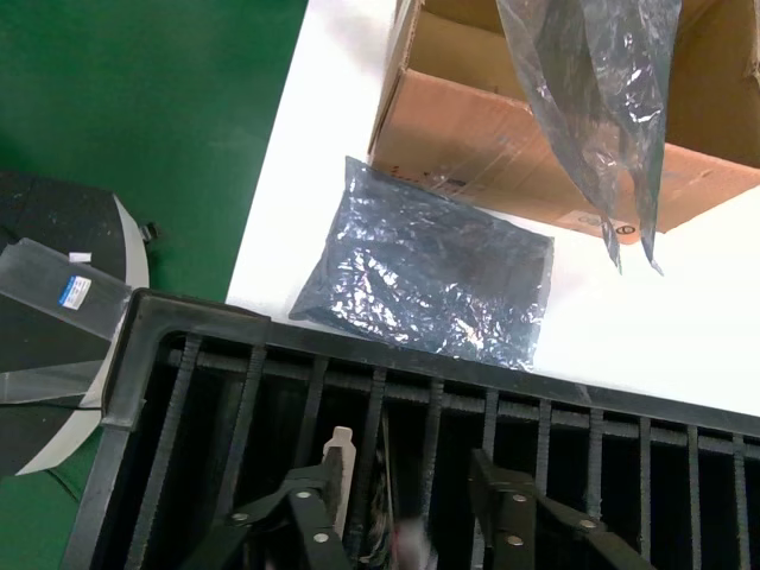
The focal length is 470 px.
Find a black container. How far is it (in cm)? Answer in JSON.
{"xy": [226, 398], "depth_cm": 37.5}
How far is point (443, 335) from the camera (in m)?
0.423
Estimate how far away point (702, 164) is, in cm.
36.0
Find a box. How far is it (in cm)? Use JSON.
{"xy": [457, 131], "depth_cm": 37.5}
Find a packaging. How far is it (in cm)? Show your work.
Location: (420, 272)
Opposite edges: (327, 240), (542, 320)
Size in the image = sqrt((542 - 327)^2 + (320 - 240)^2) = 229 px
True size: about 22.1 cm
Distance = focal length * true size / size in the image = 470 * 22.1 / 229 = 45.4 cm
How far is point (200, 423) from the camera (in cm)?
32.8
